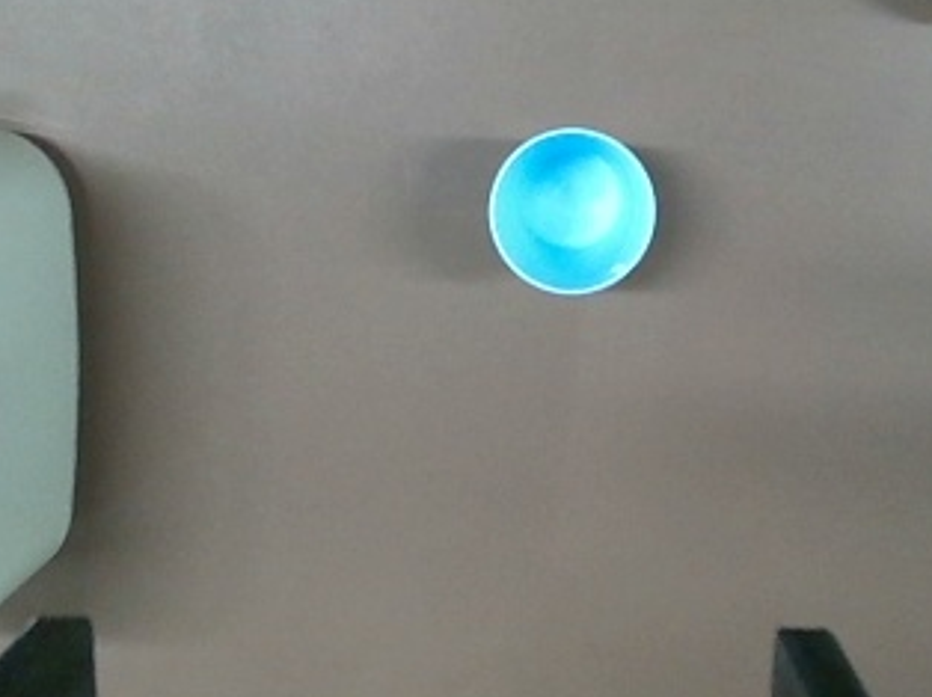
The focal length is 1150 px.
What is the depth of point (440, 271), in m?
0.62
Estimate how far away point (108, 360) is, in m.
0.64
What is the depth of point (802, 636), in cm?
14.4
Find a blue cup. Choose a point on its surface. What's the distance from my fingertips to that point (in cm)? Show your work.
Where the fingertips would meet: pixel (435, 690), depth: about 16.4 cm
Blue cup: pixel (574, 200), depth: about 60.6 cm
Forward = object depth - fingertip depth = 60.6 - 16.4 = 44.2 cm
Right of the fingertips: about 4.5 cm
Down from the fingertips: about -9.2 cm
Distance = sqrt(forward^2 + right^2 + down^2) = sqrt(44.2^2 + 4.5^2 + (-9.2)^2) = 45.4 cm
